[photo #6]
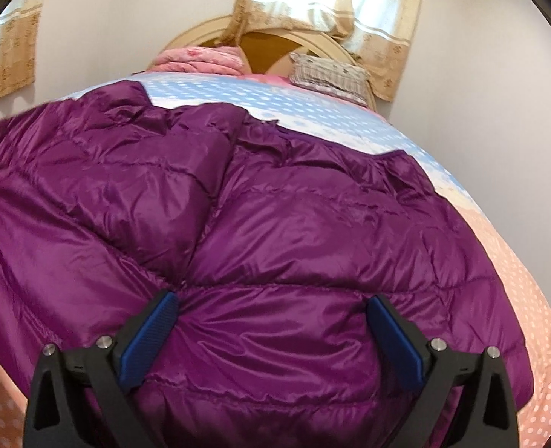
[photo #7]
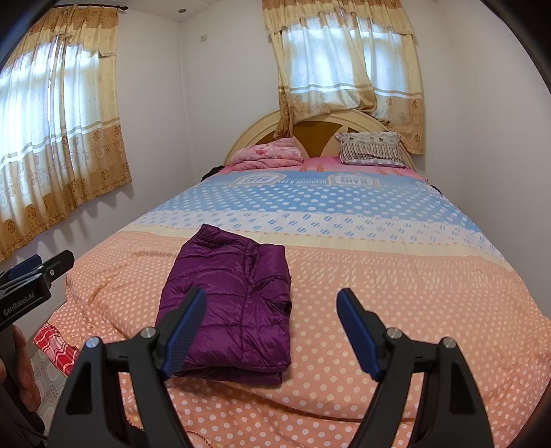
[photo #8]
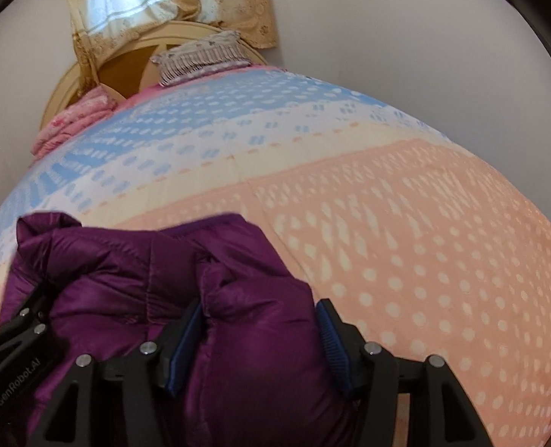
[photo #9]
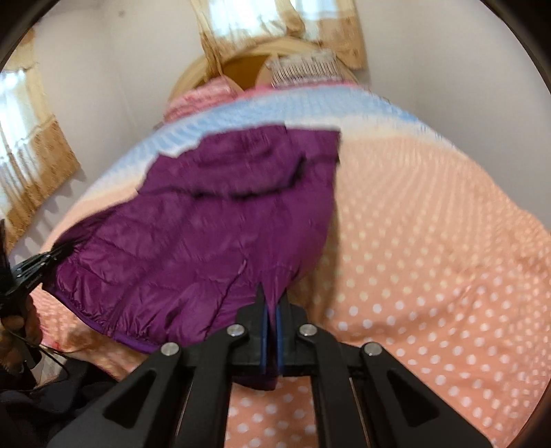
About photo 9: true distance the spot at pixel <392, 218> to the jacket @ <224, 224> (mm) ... 206
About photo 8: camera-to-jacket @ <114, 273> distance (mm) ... 88
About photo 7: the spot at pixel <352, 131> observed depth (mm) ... 1638
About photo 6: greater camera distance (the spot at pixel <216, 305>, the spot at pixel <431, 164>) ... spot at pixel <431, 164>
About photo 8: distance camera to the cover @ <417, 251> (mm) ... 152
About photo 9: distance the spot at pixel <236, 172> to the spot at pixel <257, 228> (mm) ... 137
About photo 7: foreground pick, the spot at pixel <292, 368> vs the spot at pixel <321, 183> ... spot at pixel <292, 368>
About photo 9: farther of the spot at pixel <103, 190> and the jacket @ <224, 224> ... spot at pixel <103, 190>
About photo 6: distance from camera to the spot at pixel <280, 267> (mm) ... 93
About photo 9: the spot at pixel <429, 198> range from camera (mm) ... 239
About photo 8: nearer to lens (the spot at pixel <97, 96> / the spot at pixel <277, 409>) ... spot at pixel <277, 409>
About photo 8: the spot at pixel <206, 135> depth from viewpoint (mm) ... 358
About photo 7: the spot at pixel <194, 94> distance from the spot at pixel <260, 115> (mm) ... 869
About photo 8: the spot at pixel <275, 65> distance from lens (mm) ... 1469
